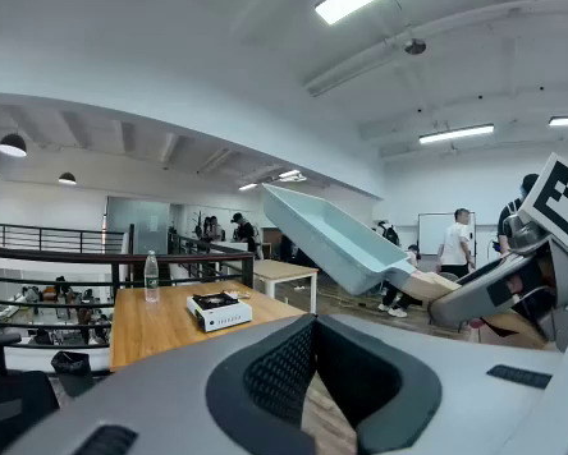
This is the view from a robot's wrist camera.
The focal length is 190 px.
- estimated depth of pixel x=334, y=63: 208.4 centimeters
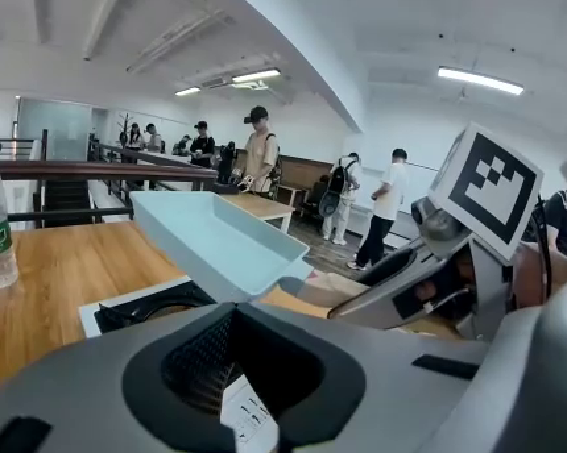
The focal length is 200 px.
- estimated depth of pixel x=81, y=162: 51.2 centimeters
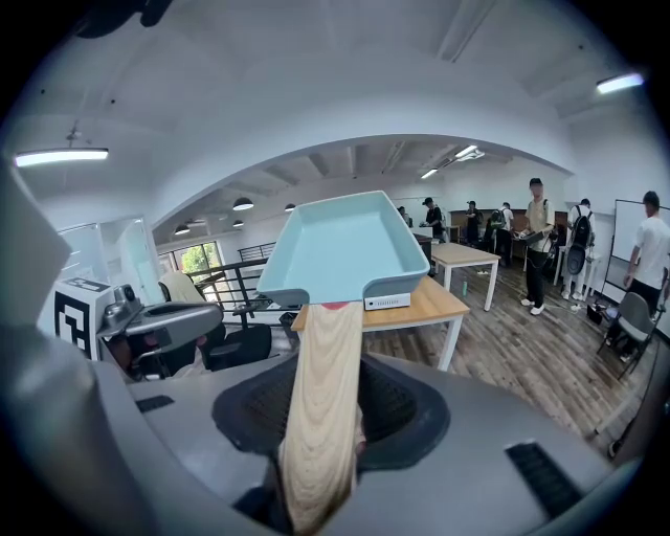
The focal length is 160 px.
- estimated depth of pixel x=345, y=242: 18.7 centimeters
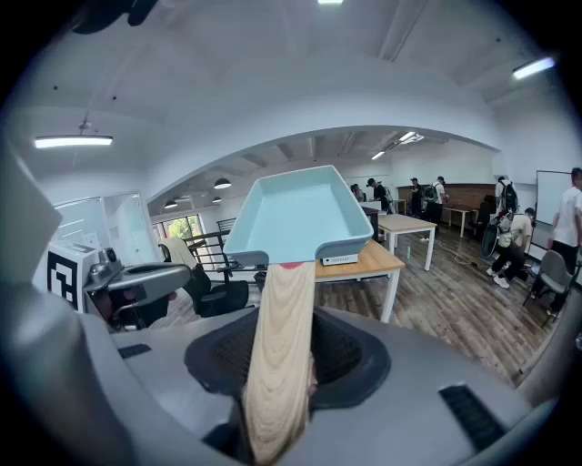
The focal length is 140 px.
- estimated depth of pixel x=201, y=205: 584.5 centimeters
